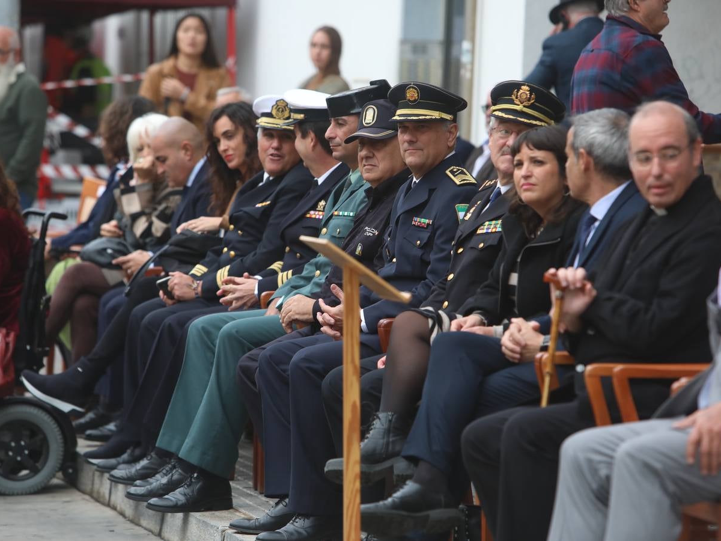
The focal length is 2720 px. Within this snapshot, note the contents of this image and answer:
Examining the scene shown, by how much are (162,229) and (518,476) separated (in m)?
7.97

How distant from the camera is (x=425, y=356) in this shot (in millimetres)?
9273

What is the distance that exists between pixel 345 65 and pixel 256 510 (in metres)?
10.9

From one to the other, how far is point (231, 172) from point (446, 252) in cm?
434

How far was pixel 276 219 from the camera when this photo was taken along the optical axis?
13.2 m

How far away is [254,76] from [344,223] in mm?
14106

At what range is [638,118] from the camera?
807 cm

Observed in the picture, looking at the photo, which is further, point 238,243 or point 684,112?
point 238,243

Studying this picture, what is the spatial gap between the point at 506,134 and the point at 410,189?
78 cm

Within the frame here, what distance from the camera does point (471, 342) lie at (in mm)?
8952

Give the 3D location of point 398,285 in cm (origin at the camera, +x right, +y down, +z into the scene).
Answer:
(15, 6, 1084)

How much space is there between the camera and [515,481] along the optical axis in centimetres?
796

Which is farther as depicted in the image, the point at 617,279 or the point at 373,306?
the point at 373,306

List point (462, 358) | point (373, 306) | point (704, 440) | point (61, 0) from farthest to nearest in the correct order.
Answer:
point (61, 0), point (373, 306), point (462, 358), point (704, 440)

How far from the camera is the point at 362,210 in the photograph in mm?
11844

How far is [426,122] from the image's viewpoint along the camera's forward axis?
1092cm

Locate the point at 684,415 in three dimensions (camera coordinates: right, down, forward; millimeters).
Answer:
(894, 399, 7510)

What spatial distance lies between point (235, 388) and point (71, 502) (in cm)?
237

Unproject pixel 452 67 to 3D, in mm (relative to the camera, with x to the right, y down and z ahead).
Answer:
(678, -1504, 20139)

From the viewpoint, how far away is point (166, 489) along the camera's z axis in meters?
11.9

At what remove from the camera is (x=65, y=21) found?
33.6 meters

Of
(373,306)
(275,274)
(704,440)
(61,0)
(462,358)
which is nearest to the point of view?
(704,440)

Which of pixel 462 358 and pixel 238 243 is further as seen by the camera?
pixel 238 243
